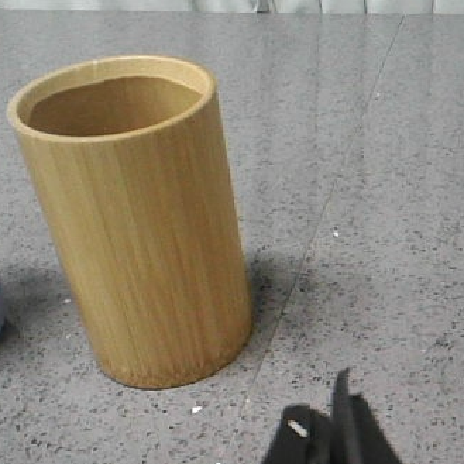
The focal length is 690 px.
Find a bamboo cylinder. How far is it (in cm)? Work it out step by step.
Location: (136, 102)
Edges: (97, 60), (210, 372)
Size in pixels = √((210 - 97)² + (372 - 60)²) = 332 px
Physical size ≈ 15.0 cm
Depth = focal length × physical size / size in pixels = 690 × 15.0 / 332 = 31.2 cm
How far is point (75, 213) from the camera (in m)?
0.269
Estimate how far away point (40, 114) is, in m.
0.293
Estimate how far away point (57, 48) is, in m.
0.711
